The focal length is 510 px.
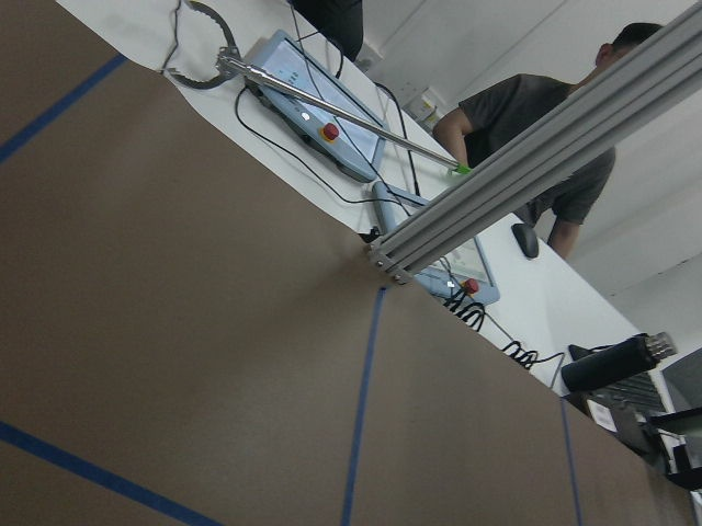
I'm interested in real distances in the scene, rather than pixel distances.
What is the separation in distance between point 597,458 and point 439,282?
38.2 centimetres

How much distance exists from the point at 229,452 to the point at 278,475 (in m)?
0.049

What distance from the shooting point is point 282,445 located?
45.4cm

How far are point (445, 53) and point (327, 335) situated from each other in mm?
2149

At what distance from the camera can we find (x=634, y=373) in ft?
3.394

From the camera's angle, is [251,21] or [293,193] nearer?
[293,193]

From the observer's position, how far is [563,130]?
1.681 ft

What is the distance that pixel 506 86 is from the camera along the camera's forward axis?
1.594m

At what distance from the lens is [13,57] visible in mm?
465

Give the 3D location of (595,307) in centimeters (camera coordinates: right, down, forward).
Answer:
(71.4, 12.2, 149.6)

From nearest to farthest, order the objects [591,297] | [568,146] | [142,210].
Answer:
1. [142,210]
2. [568,146]
3. [591,297]

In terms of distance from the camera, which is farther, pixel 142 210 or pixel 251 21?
pixel 251 21

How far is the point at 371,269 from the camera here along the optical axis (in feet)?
2.196

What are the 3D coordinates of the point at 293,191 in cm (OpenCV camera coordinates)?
(-7.3, -9.5, 64.5)

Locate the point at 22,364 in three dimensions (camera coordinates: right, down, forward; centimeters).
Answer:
(-22.6, 6.8, 34.9)

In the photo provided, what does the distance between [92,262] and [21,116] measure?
148 mm

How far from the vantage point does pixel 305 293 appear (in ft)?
1.864

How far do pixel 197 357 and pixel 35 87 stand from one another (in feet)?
0.954

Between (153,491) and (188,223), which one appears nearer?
(153,491)

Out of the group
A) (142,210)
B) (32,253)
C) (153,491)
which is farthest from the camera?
(142,210)

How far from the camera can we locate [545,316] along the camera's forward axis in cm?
123.3

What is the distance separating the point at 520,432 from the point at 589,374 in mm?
445

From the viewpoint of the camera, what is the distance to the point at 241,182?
1.928 feet
